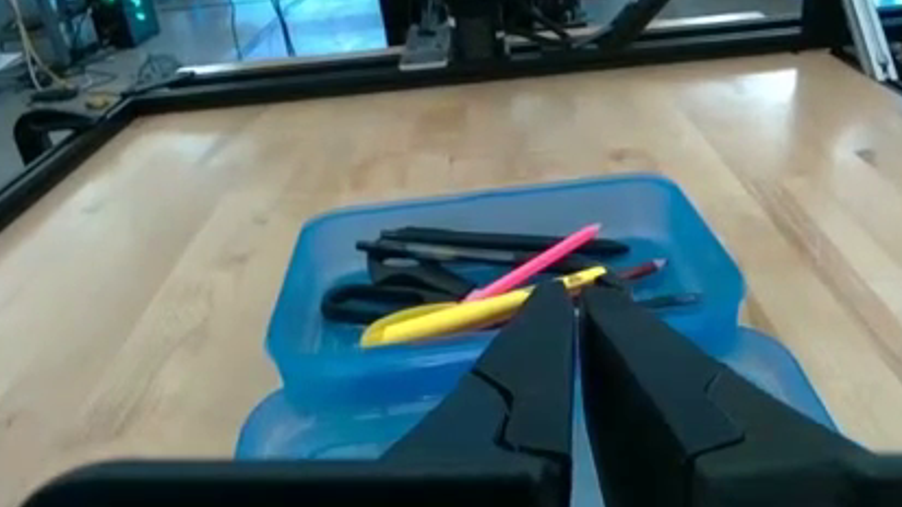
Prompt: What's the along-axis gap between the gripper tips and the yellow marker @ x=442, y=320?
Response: 0.197 metres

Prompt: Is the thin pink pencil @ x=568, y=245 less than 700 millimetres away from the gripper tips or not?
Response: Yes

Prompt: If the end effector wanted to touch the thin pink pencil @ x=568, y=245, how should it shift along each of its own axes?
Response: 0.028 metres to the right, 0.115 metres down, 0.264 metres forward

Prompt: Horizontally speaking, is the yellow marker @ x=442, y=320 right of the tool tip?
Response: No

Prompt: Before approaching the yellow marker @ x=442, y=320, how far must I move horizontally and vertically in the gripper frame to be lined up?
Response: 0.038 metres to the left, 0.123 metres down

